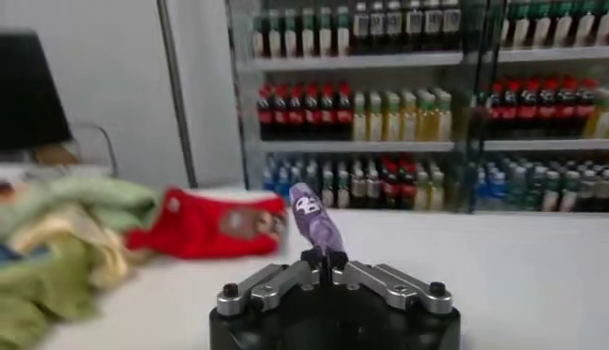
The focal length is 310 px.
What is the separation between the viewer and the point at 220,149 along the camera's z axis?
85.94 inches

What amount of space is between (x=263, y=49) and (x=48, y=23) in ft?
5.06

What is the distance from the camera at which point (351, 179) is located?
1.49 meters

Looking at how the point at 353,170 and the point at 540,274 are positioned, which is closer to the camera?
the point at 540,274

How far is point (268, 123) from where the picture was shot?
4.680 ft

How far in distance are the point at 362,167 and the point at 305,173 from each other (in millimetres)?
275

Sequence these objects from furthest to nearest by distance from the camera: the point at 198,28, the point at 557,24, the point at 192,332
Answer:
the point at 198,28
the point at 557,24
the point at 192,332

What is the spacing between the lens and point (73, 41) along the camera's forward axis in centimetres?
193.2

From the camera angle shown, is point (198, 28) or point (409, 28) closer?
point (409, 28)

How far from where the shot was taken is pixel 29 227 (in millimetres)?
478

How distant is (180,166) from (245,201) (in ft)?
5.52

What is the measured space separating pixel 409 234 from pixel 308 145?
874 millimetres

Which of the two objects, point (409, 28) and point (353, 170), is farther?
point (353, 170)

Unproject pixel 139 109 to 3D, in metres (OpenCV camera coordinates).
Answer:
(-1.096, -0.464, 2.069)

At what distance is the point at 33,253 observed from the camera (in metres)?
0.46

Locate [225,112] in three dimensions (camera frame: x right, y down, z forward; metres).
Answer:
(-0.523, -0.446, 2.084)

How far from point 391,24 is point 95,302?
1324 mm

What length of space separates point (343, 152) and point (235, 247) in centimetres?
120.5

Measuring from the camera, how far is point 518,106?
1.29 metres

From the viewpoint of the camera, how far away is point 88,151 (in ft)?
7.23

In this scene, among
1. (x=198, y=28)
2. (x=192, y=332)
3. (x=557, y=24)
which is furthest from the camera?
(x=198, y=28)

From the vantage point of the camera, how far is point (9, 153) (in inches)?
37.74

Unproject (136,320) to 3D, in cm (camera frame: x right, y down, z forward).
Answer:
(-23.0, 19.3, 42.5)
